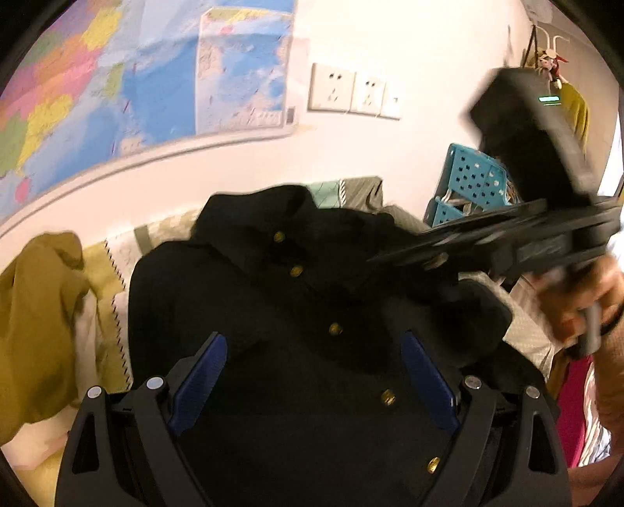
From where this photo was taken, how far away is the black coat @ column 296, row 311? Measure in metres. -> ~0.25 m
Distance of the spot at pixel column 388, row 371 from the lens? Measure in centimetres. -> ~21 cm
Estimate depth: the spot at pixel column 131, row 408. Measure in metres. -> ~0.05 m
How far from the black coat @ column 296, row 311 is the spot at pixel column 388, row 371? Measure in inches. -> ~4 in
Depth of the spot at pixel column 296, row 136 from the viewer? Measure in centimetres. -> ~36 cm
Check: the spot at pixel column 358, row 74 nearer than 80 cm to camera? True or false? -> true
